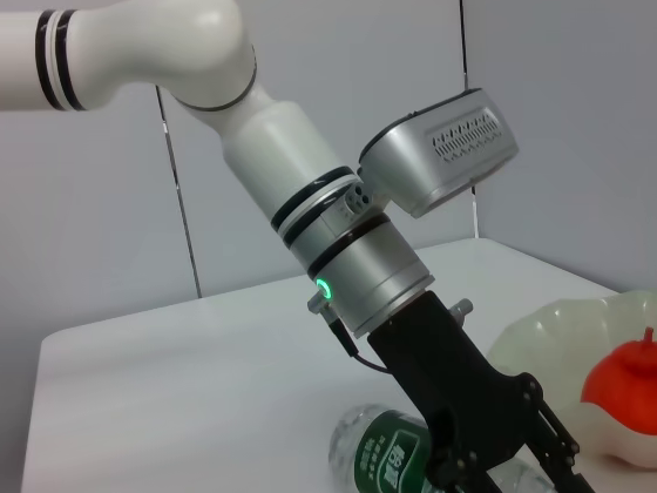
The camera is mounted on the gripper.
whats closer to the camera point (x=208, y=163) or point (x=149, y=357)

Point (x=149, y=357), I think.

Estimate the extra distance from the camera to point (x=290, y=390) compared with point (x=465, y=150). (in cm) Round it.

Just about 29cm.

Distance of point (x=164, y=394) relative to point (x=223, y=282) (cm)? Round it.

They're about 27cm apart.

